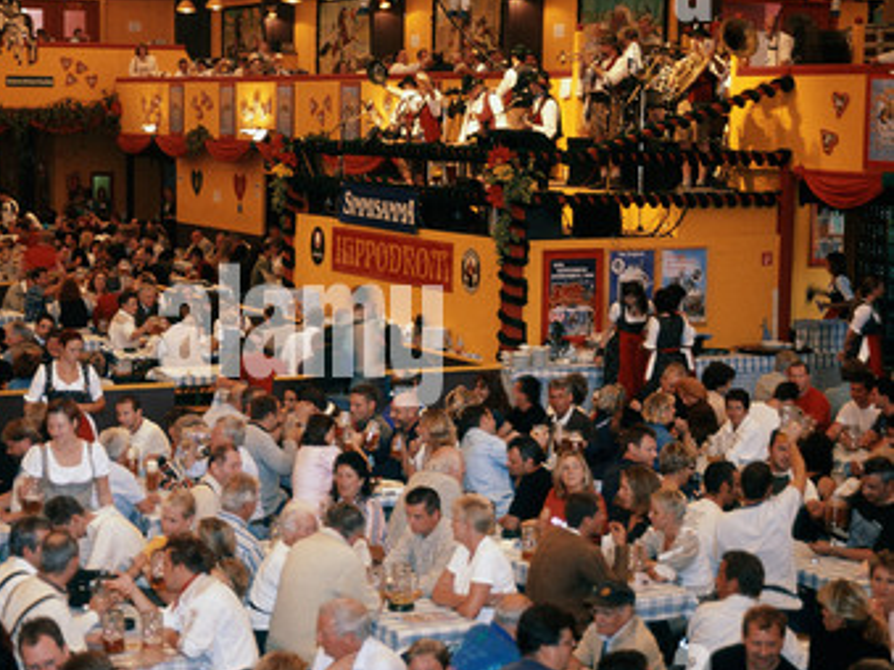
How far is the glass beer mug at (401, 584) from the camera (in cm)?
671.1
